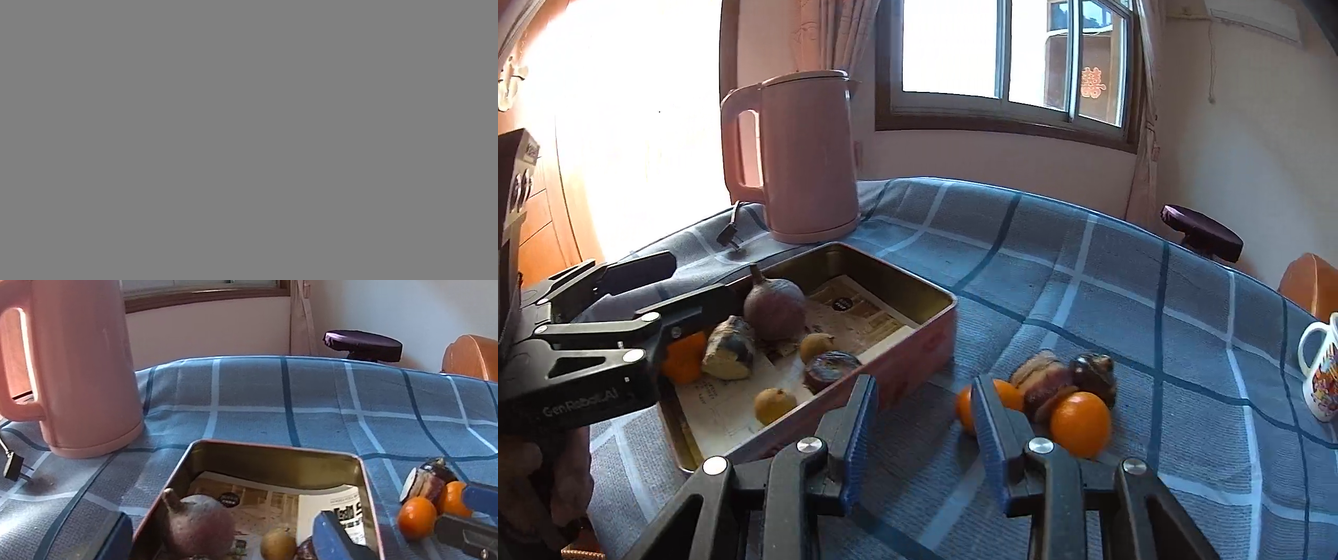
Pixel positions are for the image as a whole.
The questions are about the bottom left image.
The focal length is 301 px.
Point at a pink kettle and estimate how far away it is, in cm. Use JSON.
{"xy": [68, 357], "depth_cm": 28.9}
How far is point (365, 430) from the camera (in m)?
0.367
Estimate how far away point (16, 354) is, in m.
0.745
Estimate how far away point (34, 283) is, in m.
0.238
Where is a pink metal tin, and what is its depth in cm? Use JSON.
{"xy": [274, 454], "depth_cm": 25.7}
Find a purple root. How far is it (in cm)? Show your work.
Position in the image: (198, 527)
Edge pixels: (166, 522), (234, 530)
Size in the image = √((234 − 166)² + (530 − 522)²) = 68 px
Physical size ≈ 4.4 cm
Distance = focal length × physical size / size in the image = 301 × 4.4 / 68 = 19.5 cm
